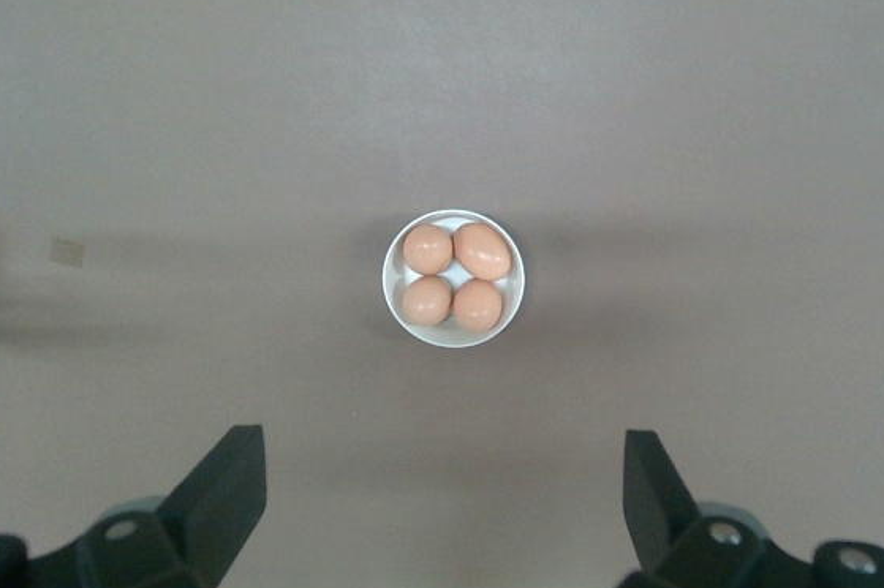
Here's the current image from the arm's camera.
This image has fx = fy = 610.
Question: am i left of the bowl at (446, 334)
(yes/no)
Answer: No

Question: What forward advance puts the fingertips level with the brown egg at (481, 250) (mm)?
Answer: About 355mm

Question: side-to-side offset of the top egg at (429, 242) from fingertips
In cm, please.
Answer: Left by 3.7cm

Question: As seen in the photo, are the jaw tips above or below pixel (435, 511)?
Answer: Above

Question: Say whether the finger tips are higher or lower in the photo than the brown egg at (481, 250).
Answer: Lower

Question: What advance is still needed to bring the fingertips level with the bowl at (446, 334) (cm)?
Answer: About 35.6cm

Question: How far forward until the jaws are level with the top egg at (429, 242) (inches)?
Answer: About 13.7in

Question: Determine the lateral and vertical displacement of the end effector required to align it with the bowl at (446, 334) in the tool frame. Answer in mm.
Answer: Left by 24mm; down by 78mm

